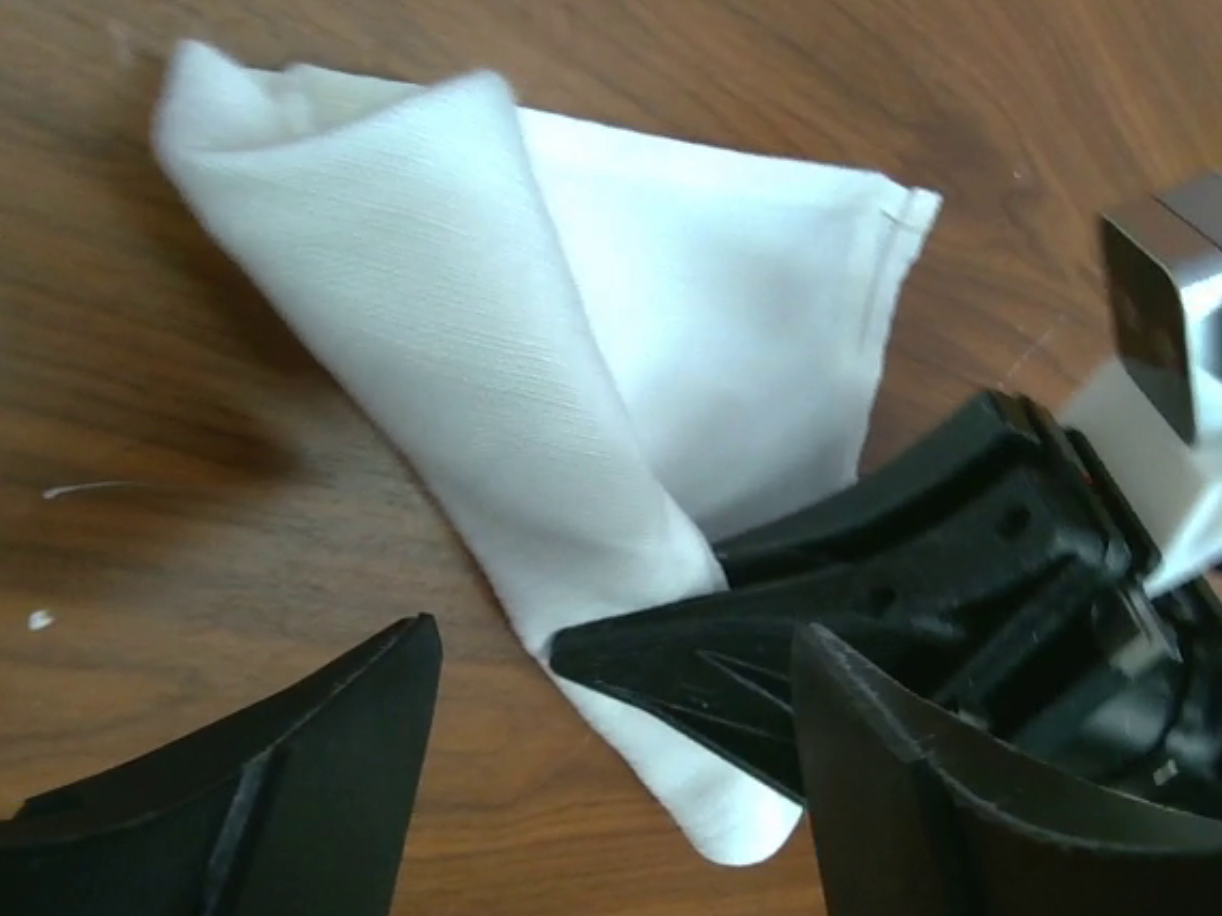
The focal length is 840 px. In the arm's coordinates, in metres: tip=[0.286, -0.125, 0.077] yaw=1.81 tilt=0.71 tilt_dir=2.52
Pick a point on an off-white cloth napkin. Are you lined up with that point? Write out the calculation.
Off-white cloth napkin: pixel (613, 332)
Going straight down, the gripper lands at: (498, 538)
Error right in the picture ≈ 0.039 m
Error up in the picture ≈ 0.039 m
Picture right, in the arm's axes = (cos(yaw), sin(yaw)) = (cos(1.81), sin(1.81)) = (-0.237, 0.972)
Picture up, in the arm's axes = (-sin(yaw), cos(yaw)) = (-0.972, -0.237)
Move = error right * picture right + error up * picture up = 0.039 * (-0.237, 0.972) + 0.039 * (-0.972, -0.237) = (-0.047, 0.029) m
Target = tip + move = (0.286, -0.125) + (-0.047, 0.029) = (0.239, -0.096) m
Distance to move = sqrt((-0.047)^2 + 0.029^2) = 0.055 m
Lined up (within 0.02 m)? 0.055 >= 0.02, so no
